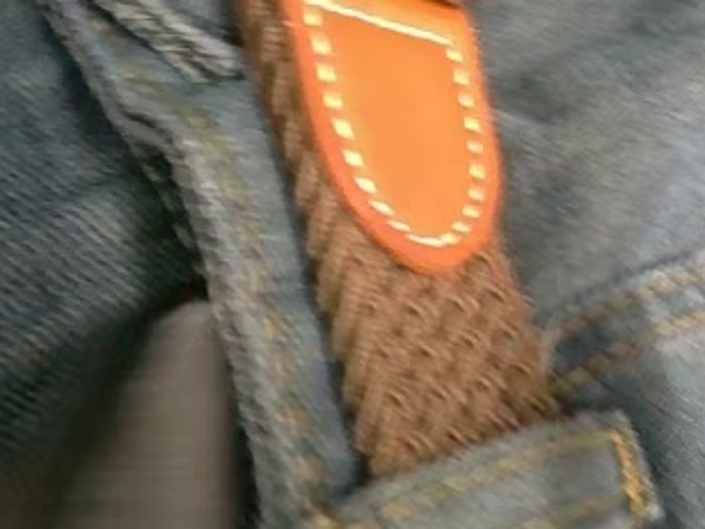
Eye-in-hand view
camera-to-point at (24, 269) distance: 3.9 in
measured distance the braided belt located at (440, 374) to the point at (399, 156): 0.9 in
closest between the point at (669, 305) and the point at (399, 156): The point at (399, 156)
